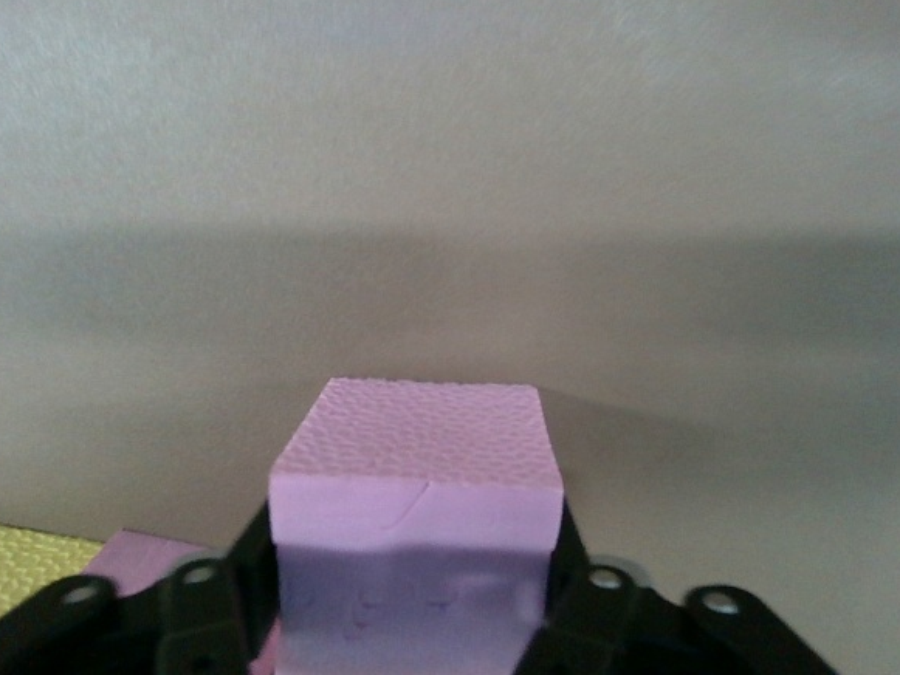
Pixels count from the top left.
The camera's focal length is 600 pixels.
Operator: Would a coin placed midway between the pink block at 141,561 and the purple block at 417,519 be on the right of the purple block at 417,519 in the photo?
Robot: no
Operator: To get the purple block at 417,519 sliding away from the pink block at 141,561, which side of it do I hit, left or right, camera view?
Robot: left
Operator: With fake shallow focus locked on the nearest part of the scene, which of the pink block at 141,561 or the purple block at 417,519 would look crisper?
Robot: the purple block
